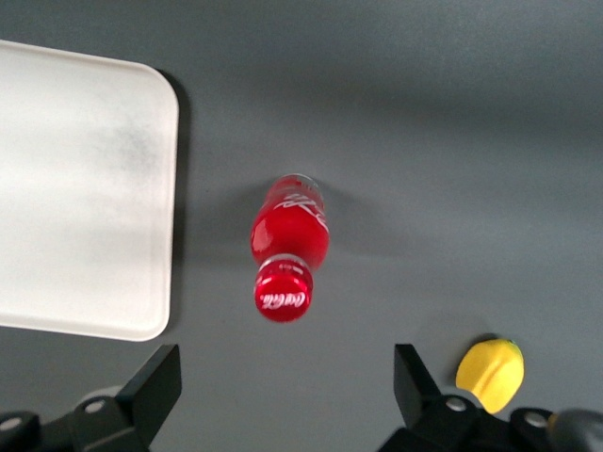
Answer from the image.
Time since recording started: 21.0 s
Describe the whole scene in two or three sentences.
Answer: A red bottle stands near the middle of a plain grey surface, with part of a white tray to its left. A small yellow object lies towards the lower right. Two black gripper fingers reach in from the bottom edge.
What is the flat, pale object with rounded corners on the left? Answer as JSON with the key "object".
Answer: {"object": "tray"}
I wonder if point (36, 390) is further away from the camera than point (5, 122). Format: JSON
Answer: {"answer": true}
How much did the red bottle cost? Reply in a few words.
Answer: Can't tell from the photo.
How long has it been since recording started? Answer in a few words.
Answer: 21.0 s
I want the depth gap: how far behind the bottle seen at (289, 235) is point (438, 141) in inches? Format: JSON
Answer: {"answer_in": 4.7}
